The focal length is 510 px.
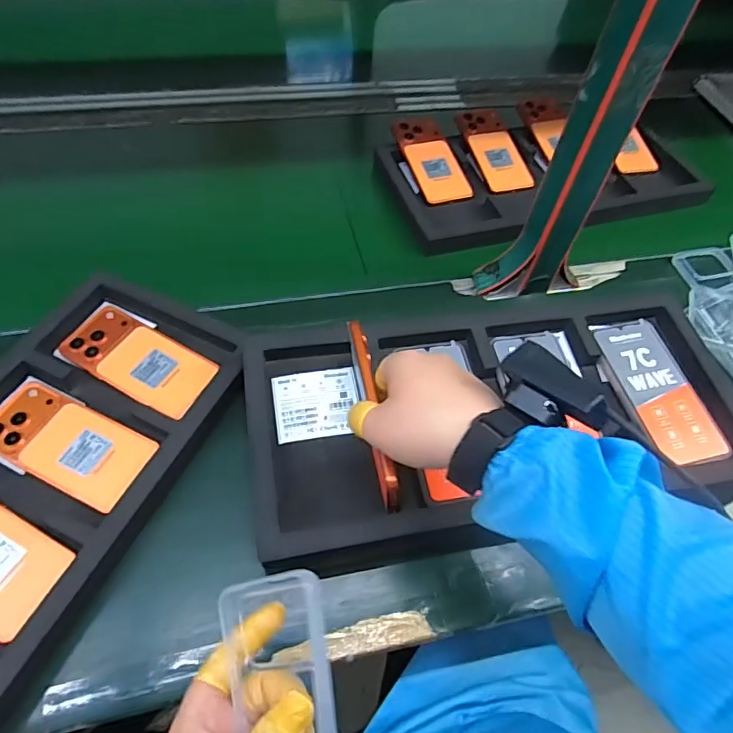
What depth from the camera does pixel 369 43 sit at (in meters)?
1.329

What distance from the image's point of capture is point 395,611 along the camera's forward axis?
46.2 centimetres

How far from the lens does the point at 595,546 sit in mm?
272

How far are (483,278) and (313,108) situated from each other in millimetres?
494

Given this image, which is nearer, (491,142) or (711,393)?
(711,393)

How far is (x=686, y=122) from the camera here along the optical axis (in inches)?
43.07

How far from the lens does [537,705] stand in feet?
1.635

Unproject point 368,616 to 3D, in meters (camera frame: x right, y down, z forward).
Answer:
(0.002, 0.222, 0.456)

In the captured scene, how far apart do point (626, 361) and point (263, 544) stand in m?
0.415

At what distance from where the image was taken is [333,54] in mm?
2380

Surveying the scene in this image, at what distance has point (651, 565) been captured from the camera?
26.5 cm

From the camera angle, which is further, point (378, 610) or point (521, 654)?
point (521, 654)

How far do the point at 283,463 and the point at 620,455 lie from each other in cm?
29.2

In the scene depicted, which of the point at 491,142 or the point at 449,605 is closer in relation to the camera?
the point at 449,605

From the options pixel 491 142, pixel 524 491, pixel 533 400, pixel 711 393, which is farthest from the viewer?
pixel 491 142

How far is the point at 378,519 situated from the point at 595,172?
0.401 m

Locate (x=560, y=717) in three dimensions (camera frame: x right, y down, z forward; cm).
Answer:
(18.9, 34.1, 50.0)

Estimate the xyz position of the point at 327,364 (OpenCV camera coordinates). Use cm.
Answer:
(-4.2, -0.3, 54.7)

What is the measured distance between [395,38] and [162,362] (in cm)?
118.5

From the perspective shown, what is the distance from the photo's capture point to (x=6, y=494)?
46.5 cm

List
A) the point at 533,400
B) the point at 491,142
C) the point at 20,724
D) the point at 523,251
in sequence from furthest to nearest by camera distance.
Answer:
1. the point at 491,142
2. the point at 523,251
3. the point at 20,724
4. the point at 533,400

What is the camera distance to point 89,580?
0.425 m

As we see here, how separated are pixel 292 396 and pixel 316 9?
7.766 ft
